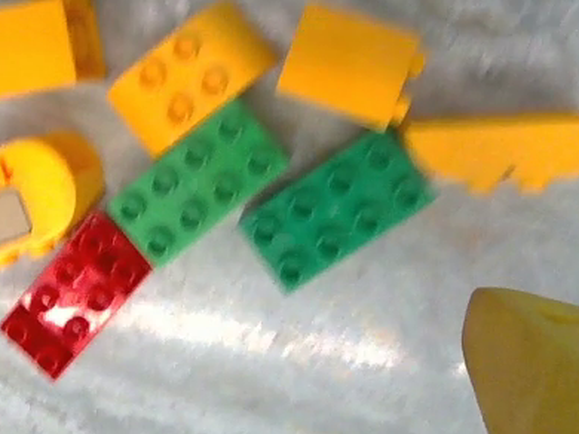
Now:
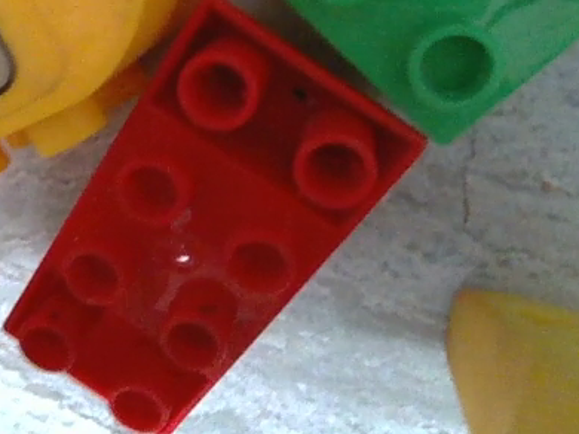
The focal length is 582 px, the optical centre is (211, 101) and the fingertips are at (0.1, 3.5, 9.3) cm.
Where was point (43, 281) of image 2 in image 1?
[19, 307]
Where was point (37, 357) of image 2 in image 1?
[11, 334]
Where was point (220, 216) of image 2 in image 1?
[87, 287]
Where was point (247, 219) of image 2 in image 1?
[95, 288]
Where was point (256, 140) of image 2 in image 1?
[100, 260]
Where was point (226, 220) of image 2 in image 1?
[88, 288]
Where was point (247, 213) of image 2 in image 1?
[95, 286]
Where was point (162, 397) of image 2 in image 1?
[56, 358]
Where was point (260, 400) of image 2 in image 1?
[98, 384]
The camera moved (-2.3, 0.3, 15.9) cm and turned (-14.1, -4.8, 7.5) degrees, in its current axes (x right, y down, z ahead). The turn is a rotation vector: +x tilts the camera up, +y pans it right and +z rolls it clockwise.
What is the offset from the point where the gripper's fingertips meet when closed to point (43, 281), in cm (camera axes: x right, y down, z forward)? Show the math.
Match in image 1: (19, 307)
Lens distortion: small
Without the rotation = (19, 307) rotated by (14.1, 4.8, -7.5) degrees = (98, 172)
Parallax in y = 172 - 281 = -109 px
Pixels from centre = 172 - 101 = 71 px
Depth = (focal length * move down - pixels from centre * move ahead) / parallax = (582 * 0.3 - 71 * 15.9) / (-109) = (174.6 - 1128.9) / (-109) = -954.3 / (-109) = 8.8 cm
Right of the camera = (x - centre x) * depth / focal length = (43 - 211) * 8.8 / 582 = -2.5 cm
Down from the camera = (y - centre y) * depth / focal length = (281 - 101) * 8.8 / 582 = 2.7 cm
From the fingertips = (right, down, depth) - fingertips = (-2.5, 2.7, 8.8) - (0.1, 3.5, 9.3) = (-2.6, -0.8, -0.5) cm
Would the fingertips close on that exact spot? maybe
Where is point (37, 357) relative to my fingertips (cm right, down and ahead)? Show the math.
Match in image 1: (11, 334)
Lens distortion: small
Without the rotation = (11, 334) rotated by (14.1, 4.8, -7.5) degrees = (96, 195)
Parallax in y = 195 - 357 = -162 px
Pixels from centre = 195 - 101 = 94 px
Depth = (focal length * move down - pixels from centre * move ahead) / parallax = (582 * 0.3 - 94 * 15.9) / (-162) = (174.6 - 1494.6) / (-162) = -1320 / (-162) = 8.1 cm
Right of the camera = (x - centre x) * depth / focal length = (37 - 211) * 8.1 / 582 = -2.4 cm
Down from the camera = (y - centre y) * depth / focal length = (357 - 101) * 8.1 / 582 = 3.6 cm
From the fingertips = (right, down, depth) - fingertips = (-2.4, 3.6, 8.1) - (0.1, 3.5, 9.3) = (-2.5, 0.1, -1.2) cm
Would the fingertips close on that exact spot? maybe
